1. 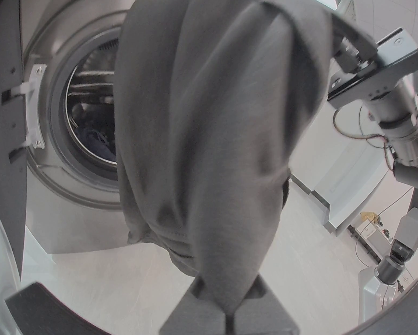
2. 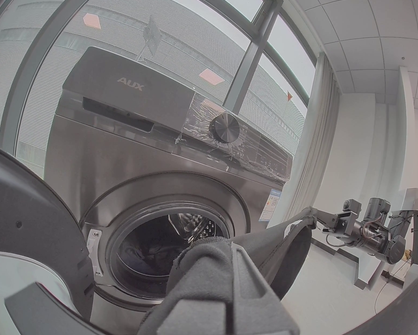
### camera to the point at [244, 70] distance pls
The depth is 1.02 m.

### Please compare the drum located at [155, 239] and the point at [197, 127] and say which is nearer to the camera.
That's the point at [197, 127].

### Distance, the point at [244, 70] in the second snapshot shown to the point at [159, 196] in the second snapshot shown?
Looks like 1.21 m.

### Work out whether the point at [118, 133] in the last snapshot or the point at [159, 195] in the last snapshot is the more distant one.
The more distant is the point at [159, 195] in the last snapshot.

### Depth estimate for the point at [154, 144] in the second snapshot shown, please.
Close to 0.23 m.

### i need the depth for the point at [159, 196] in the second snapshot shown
Its depth is about 0.26 m.

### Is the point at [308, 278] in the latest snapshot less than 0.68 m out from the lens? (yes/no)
no

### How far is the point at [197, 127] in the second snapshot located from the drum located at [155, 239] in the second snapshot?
Approximately 0.43 m.

